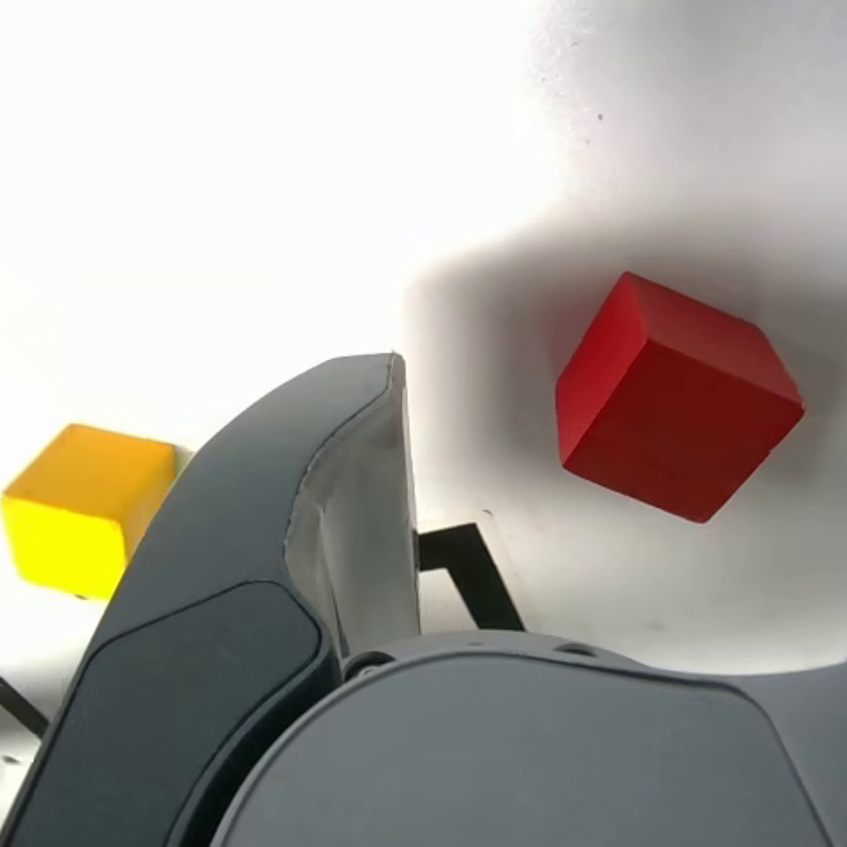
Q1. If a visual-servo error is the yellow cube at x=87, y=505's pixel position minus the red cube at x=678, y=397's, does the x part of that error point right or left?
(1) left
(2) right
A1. 1

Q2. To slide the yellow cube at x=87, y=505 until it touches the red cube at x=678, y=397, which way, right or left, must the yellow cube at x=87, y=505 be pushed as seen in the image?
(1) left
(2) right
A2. 2

